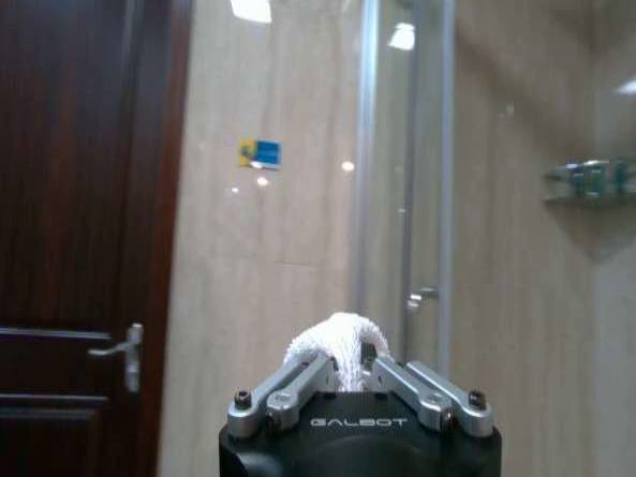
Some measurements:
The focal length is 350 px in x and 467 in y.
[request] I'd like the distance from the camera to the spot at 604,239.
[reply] The depth is 113.0 cm.
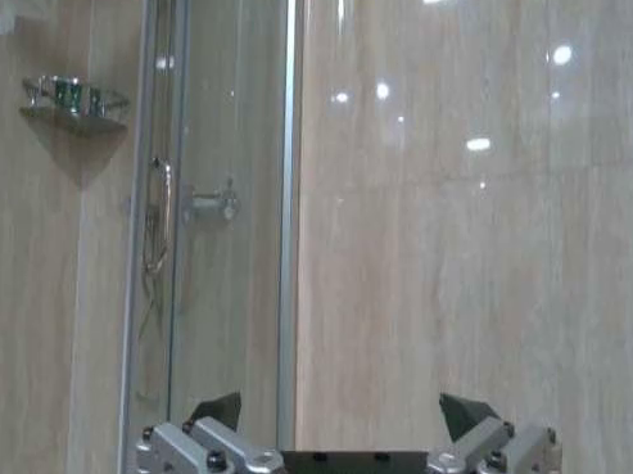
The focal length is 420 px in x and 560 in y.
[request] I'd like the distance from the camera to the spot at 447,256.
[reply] The depth is 91.3 cm.
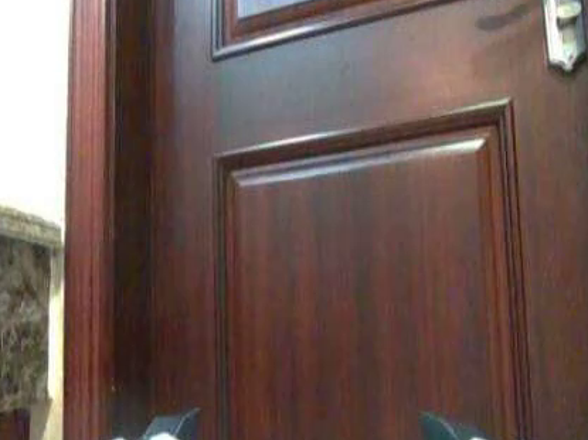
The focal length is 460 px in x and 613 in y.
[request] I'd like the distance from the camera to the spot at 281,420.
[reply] The depth is 67.7 cm.
